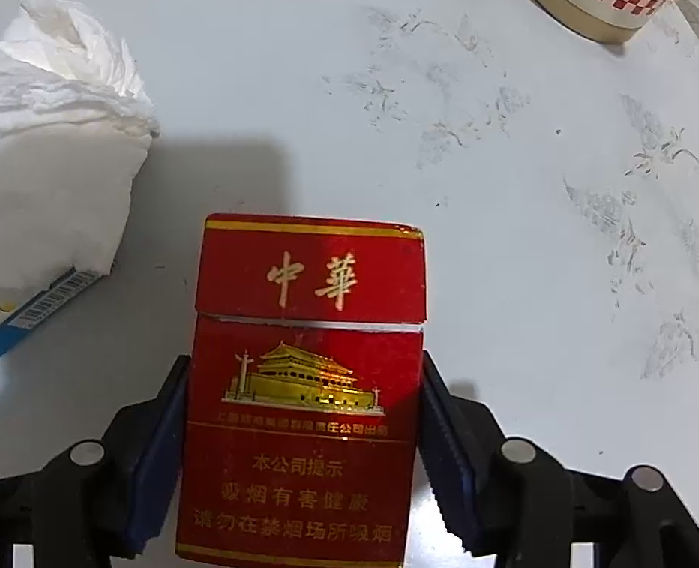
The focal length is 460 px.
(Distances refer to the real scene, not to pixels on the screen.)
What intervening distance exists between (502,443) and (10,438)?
142 mm

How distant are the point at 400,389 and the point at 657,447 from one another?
0.110 meters

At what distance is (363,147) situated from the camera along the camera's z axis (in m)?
0.143

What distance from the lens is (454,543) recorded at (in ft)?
0.398

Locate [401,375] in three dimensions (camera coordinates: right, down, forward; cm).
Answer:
(1.2, 2.1, 10.6)

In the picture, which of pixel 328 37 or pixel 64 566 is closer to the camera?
pixel 64 566

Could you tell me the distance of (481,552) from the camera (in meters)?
0.069

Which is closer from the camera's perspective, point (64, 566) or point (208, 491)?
point (64, 566)

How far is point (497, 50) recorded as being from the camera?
15.8cm

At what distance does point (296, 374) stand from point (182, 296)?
0.153 ft

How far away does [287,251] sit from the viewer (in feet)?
0.359

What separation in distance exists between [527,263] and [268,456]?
97mm

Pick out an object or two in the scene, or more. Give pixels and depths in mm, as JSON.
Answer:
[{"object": "red cigarette pack", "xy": [302, 392], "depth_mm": 103}]

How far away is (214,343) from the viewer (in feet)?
0.342

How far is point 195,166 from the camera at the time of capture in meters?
0.137

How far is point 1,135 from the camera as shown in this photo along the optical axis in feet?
0.294

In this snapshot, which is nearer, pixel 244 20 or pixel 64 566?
pixel 64 566

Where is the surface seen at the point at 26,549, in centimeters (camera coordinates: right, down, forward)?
(-10.2, 9.1, 10.5)
